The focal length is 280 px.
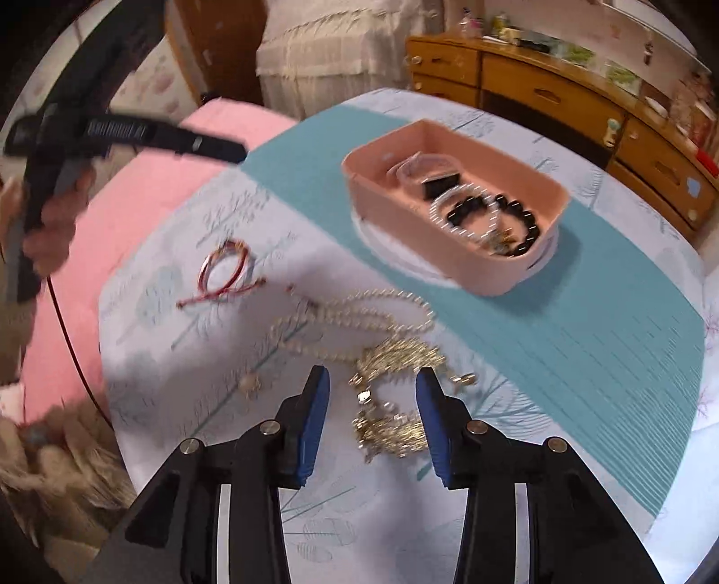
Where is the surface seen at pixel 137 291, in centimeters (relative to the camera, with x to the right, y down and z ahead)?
(-30.0, -2.2, 25.7)

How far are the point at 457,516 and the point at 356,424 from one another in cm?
8.9

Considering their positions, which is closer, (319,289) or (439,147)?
(319,289)

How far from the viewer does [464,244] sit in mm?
161

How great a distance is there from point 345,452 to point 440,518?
0.241 feet

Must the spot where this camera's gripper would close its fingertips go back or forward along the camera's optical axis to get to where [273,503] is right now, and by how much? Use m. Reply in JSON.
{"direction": "back", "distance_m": 0.077}

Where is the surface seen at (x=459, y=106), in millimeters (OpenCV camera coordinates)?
(151, -348, 361)

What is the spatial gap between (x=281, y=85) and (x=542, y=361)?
2.156 meters

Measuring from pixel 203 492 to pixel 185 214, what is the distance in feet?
1.261

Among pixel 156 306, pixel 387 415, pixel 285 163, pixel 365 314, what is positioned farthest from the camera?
pixel 285 163

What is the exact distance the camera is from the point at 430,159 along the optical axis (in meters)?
0.256

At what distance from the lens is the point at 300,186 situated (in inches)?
11.29

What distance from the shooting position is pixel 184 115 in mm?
1547

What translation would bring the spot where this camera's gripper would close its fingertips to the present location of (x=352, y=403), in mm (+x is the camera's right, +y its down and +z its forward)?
(-14, 24, 40)

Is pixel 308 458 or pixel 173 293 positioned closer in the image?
pixel 308 458

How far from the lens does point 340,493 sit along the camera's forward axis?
0.465 feet

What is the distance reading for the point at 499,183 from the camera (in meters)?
0.233

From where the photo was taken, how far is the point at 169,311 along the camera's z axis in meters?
0.230

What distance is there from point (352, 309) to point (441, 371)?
0.255 feet

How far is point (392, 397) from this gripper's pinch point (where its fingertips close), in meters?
0.045

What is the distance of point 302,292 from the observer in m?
0.215

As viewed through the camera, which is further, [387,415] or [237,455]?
[387,415]

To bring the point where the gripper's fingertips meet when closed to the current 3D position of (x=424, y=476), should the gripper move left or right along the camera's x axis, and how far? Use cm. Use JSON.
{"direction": "right", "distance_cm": 3.0}

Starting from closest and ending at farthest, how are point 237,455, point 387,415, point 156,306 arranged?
point 237,455, point 387,415, point 156,306

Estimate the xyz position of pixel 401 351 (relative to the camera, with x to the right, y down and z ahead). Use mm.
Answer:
(20, 28, 181)

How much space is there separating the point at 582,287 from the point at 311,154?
0.349 metres

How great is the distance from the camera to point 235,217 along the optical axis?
279 millimetres
